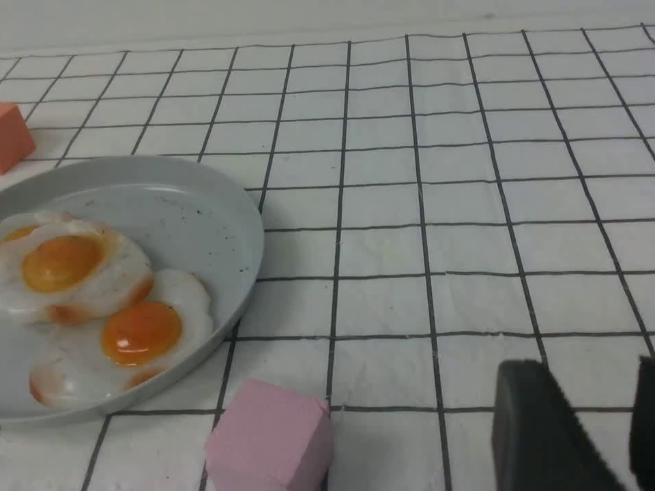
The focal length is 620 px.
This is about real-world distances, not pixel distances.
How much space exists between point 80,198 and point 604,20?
436 mm

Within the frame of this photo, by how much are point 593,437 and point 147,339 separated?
0.197m

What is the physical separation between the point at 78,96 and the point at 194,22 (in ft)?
0.401

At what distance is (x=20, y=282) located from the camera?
1.034 feet

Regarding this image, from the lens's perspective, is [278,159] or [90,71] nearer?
[278,159]

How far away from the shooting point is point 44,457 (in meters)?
0.261

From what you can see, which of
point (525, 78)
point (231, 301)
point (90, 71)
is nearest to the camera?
point (231, 301)

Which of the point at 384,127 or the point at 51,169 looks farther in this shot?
the point at 384,127

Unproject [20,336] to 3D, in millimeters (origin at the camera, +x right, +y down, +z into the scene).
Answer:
(-151, 45, 309)

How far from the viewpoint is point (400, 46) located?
519mm

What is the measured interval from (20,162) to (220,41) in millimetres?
205

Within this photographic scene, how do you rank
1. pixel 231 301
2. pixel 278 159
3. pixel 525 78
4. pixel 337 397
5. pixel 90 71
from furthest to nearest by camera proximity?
pixel 90 71
pixel 525 78
pixel 278 159
pixel 231 301
pixel 337 397

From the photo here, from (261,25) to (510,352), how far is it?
1.267ft

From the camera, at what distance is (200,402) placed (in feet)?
0.899

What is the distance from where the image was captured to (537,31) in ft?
1.696

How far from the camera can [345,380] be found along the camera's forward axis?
0.907 feet

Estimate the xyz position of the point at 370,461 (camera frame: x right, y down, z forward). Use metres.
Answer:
(0.017, 0.087, 0.247)

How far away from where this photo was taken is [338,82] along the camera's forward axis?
48.1 cm

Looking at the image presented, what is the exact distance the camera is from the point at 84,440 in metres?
0.265

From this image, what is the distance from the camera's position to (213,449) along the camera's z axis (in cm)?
22.0

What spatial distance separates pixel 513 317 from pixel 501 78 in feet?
0.772

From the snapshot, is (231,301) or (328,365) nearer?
(328,365)

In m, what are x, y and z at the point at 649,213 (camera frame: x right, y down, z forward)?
(0.179, -0.018, 0.342)
